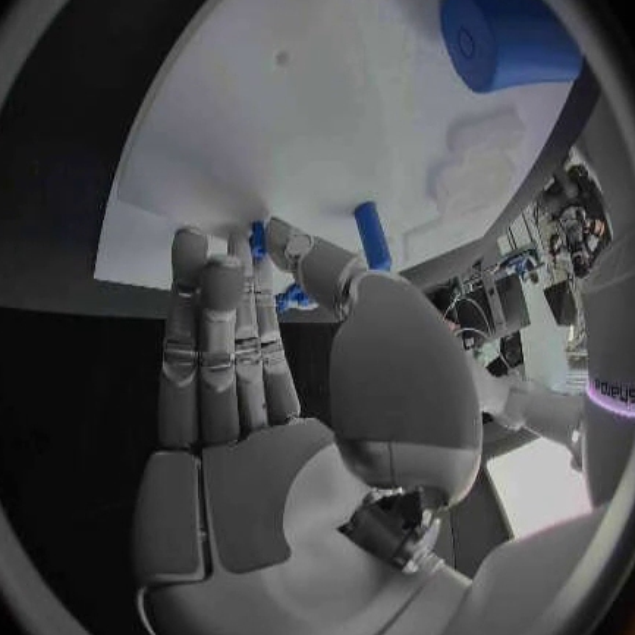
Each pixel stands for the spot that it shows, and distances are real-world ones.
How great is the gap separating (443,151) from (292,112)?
0.104 m

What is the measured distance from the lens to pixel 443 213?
0.175 m

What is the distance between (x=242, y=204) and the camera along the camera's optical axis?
0.106m

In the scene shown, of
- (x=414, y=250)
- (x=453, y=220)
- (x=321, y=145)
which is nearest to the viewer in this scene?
(x=321, y=145)

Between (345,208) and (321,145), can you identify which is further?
(345,208)

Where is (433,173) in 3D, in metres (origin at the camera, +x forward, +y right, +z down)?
(0.119, 0.089, -0.085)

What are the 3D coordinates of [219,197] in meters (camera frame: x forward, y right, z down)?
(0.093, -0.055, -0.054)

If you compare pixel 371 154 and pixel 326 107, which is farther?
pixel 371 154

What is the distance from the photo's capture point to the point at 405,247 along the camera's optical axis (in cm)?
24.2

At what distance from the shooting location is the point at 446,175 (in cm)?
12.1

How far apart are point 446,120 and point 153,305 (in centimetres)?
34.4

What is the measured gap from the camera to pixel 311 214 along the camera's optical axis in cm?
13.7

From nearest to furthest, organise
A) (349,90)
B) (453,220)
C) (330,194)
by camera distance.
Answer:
(349,90) < (330,194) < (453,220)

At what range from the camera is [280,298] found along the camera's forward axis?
0.280m

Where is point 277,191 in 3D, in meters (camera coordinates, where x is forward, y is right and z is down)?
(0.106, -0.023, -0.060)

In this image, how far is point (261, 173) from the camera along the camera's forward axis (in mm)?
91

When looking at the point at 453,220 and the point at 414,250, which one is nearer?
the point at 453,220

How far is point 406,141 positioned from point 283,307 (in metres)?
0.229

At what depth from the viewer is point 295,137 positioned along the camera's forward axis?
0.252ft

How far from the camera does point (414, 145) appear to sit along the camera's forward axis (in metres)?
0.094

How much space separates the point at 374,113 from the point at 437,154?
6.1 cm

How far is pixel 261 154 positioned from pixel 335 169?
0.145 feet

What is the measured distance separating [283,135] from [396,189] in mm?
96
